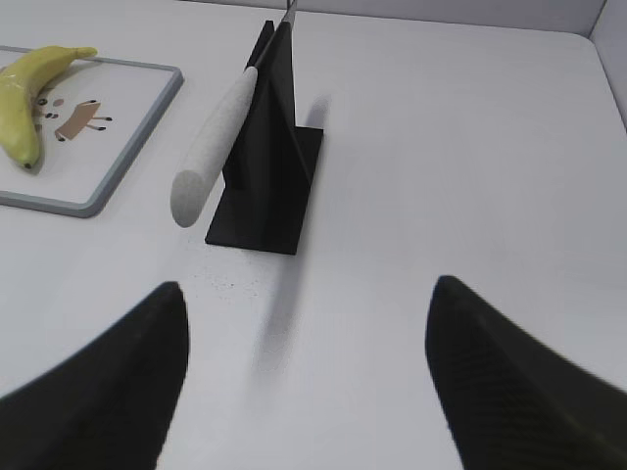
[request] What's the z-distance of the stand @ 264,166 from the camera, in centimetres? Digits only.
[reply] 37.7
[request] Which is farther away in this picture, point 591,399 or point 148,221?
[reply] point 148,221
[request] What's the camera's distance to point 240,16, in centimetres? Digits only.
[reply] 64.3
